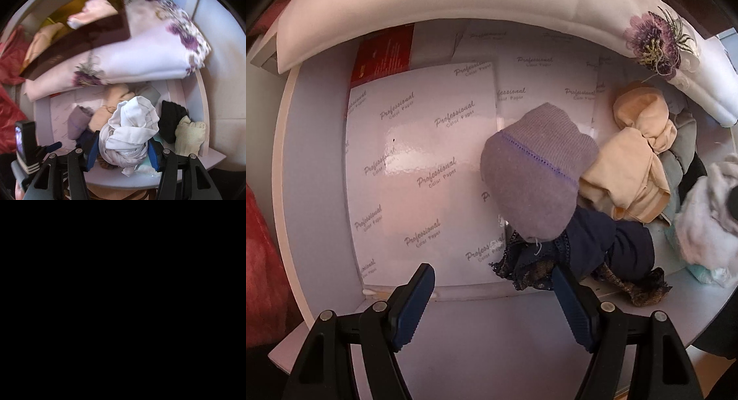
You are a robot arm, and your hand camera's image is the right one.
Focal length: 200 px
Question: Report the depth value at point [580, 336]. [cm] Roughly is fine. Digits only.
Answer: 7

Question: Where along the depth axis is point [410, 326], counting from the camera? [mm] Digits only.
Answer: 67

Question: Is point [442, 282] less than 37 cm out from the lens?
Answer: yep

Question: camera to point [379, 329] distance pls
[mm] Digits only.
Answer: 52

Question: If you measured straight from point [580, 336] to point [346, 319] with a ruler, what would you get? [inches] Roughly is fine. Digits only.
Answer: 4

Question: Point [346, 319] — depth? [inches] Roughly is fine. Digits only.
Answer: 2

